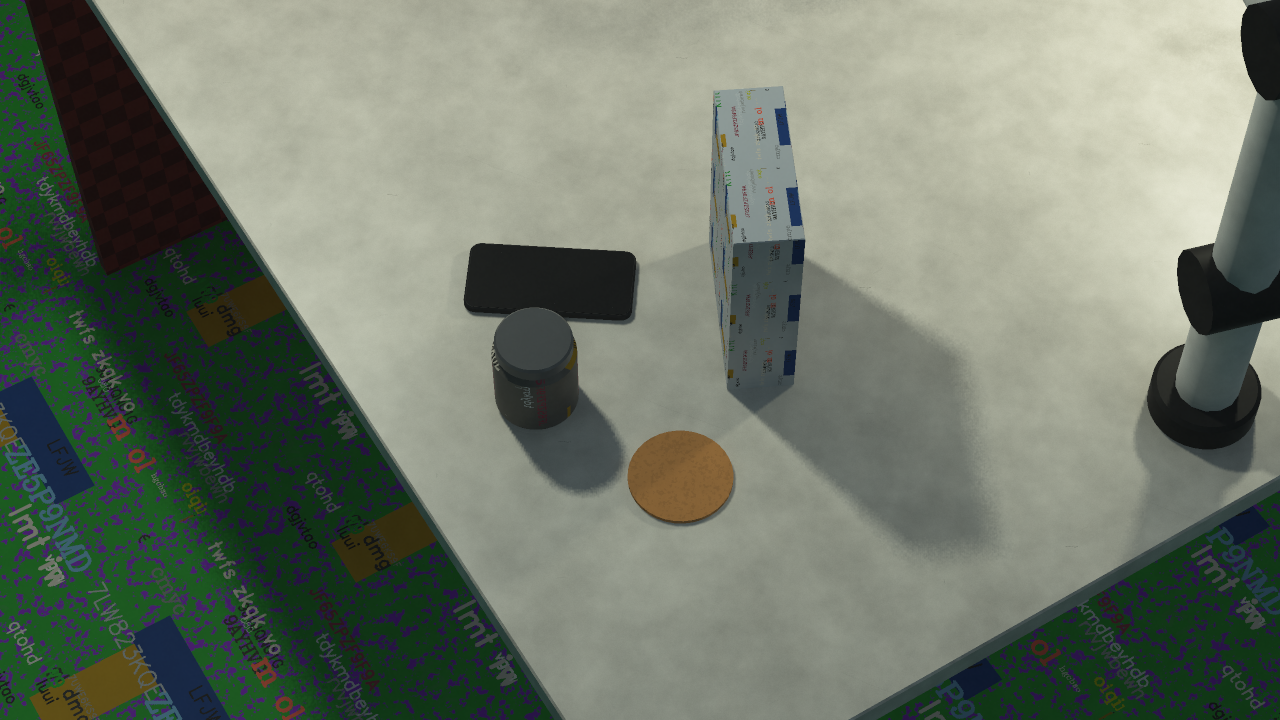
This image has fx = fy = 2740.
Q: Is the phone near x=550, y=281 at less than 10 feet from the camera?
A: yep
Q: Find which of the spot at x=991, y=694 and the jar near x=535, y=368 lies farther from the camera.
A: the spot at x=991, y=694
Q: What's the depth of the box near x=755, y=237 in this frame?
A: approximately 7.5 feet
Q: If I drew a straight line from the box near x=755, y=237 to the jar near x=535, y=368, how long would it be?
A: approximately 0.8 feet
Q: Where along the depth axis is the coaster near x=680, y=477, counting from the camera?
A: approximately 7.9 feet
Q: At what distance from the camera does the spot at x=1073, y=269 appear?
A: approximately 8.4 feet
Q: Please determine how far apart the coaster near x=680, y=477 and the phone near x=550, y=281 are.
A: approximately 0.8 feet
